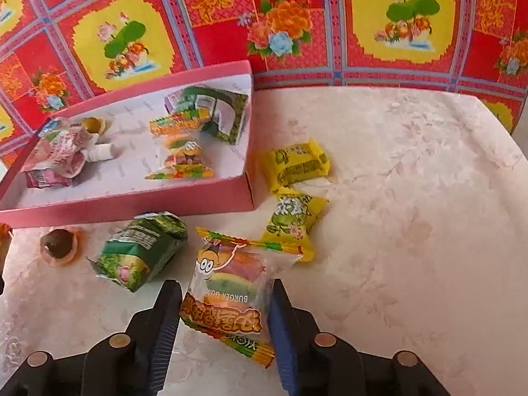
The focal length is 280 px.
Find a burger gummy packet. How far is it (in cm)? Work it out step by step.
Location: (233, 287)
Edges: (228, 345), (249, 240)
Span in the image = √((249 − 228)² + (345 − 240)²) = 107 px
Actual span ≈ 4.6 cm
Distance from the camera = focal length × actual span ÷ span in the image = 280 × 4.6 ÷ 107 = 12.0 cm
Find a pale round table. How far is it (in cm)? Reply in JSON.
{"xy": [429, 228], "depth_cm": 13.8}
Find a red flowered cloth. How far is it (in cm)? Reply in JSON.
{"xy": [224, 0], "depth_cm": 20.3}
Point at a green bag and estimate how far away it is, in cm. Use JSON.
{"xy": [142, 251], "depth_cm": 13.4}
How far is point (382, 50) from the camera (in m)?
0.21
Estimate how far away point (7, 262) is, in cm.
21.0
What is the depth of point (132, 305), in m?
0.16
